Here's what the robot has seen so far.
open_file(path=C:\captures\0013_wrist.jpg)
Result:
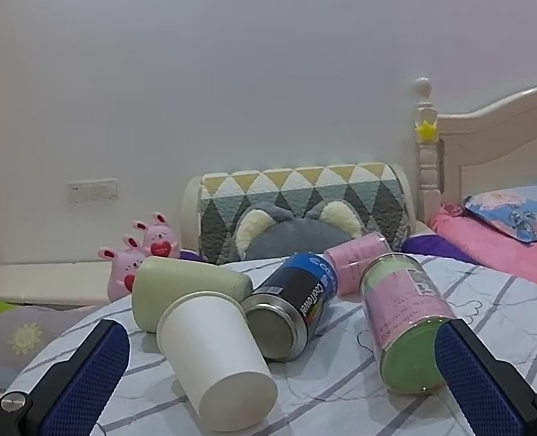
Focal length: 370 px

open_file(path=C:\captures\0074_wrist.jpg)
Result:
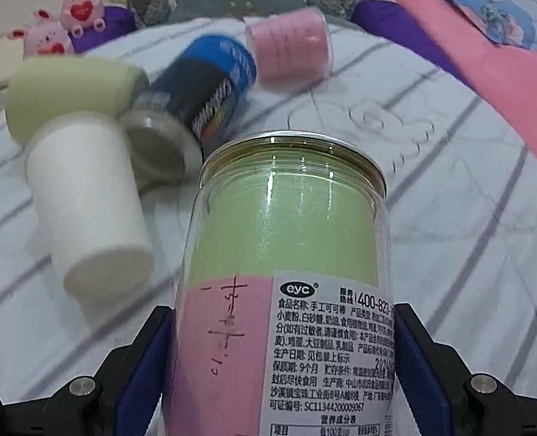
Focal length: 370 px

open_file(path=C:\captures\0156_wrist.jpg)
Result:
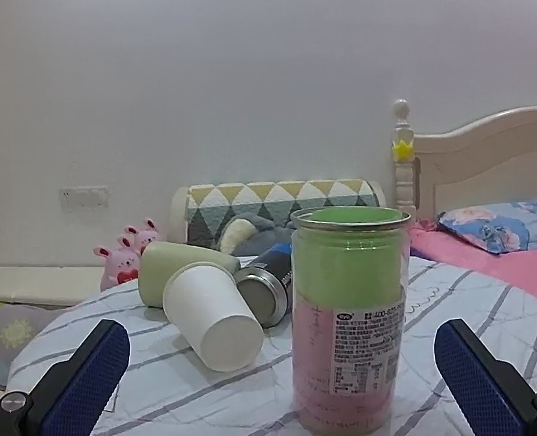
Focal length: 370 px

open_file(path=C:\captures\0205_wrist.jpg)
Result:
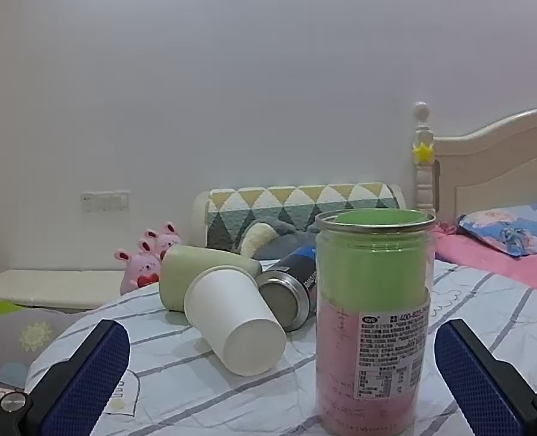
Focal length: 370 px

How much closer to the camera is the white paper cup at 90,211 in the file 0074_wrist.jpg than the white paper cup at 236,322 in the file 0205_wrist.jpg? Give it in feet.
0.3 feet.
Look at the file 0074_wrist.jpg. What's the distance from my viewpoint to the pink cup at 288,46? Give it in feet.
1.0 feet.
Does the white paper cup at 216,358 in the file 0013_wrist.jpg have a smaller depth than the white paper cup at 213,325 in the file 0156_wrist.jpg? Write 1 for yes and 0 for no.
1
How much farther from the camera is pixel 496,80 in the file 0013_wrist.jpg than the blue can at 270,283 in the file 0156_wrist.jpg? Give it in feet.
2.8 feet.
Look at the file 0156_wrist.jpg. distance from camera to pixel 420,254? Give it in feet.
3.6 feet.
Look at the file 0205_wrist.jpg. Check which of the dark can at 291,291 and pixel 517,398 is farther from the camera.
The dark can at 291,291.
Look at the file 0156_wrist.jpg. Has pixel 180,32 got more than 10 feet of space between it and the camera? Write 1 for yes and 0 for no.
0
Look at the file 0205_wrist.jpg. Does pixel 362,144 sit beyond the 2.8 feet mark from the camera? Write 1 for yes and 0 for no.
1
